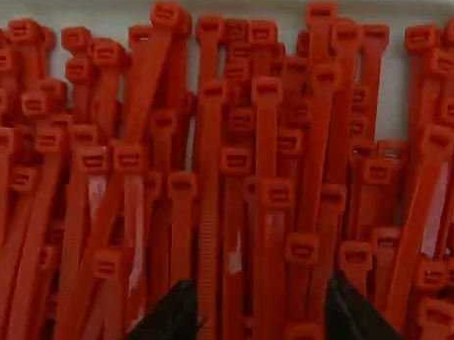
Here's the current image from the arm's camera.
**Question:** Which way should you move, and how far in each direction, so you point directly at the tray at (84,10)? Use metres. Just the number. Positive means right and down.
**Answer:** [-0.065, -0.059]

**Question:** The tray at (84,10): how far in front of the fingers, along the direction the hand points? Use metres. Just the number.
**Answer:** 0.080

